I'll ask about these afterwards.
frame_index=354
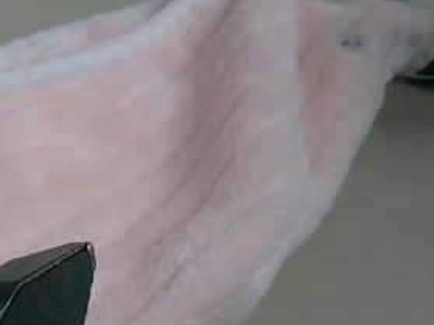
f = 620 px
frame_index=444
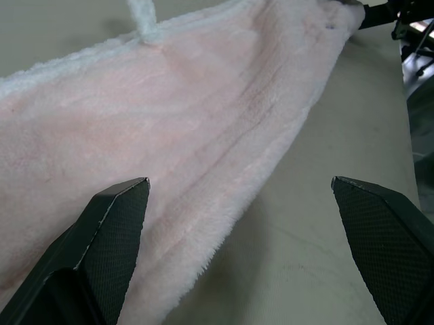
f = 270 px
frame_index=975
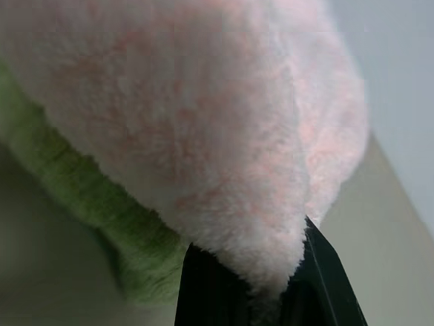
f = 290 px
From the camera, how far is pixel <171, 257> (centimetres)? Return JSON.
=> {"estimate_cm": 9.1}
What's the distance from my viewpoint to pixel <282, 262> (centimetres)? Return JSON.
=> {"estimate_cm": 6.0}
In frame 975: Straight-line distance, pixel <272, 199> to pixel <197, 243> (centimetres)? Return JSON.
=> {"estimate_cm": 1.8}
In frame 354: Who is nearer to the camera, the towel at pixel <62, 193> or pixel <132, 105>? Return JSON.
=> {"estimate": "towel at pixel <62, 193>"}
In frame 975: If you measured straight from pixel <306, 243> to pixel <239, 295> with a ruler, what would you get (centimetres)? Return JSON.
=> {"estimate_cm": 1.8}
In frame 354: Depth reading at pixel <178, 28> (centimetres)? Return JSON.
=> {"estimate_cm": 22.4}
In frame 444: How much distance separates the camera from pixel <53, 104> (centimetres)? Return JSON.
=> {"estimate_cm": 10.9}
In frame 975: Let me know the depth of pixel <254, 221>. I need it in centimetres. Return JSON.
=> {"estimate_cm": 5.8}
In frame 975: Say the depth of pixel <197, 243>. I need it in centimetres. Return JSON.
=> {"estimate_cm": 6.1}
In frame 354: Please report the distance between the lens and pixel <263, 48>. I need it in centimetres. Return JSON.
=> {"estimate_cm": 21.3}
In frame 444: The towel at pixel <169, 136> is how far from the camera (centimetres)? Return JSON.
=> {"estimate_cm": 12.4}
